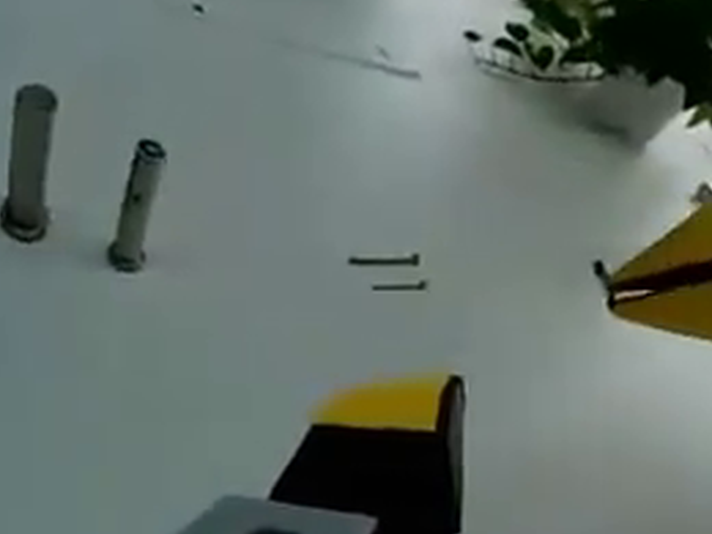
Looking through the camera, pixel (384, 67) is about 568 millimetres away.
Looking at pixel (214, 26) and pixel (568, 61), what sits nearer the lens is pixel (214, 26).
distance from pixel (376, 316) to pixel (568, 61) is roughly 587 millimetres
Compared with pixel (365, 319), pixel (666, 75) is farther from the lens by 372 millimetres.
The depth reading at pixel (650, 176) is 743 millimetres.
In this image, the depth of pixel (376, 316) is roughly 318 millimetres.
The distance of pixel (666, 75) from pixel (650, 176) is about 152 millimetres.
